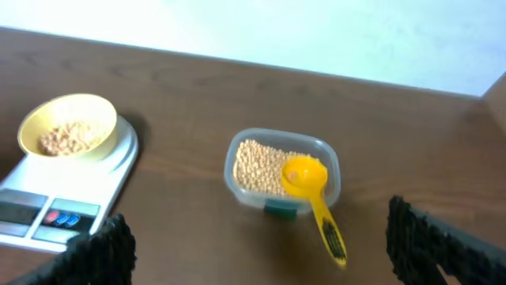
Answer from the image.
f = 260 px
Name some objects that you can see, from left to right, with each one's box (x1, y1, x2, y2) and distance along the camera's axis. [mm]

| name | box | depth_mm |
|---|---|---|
| white kitchen scale | [0, 116, 138, 253] | 340 |
| yellow bowl | [17, 93, 117, 162] | 384 |
| clear plastic container | [224, 128, 341, 215] | 392 |
| yellow measuring scoop | [281, 156, 347, 268] | 365 |

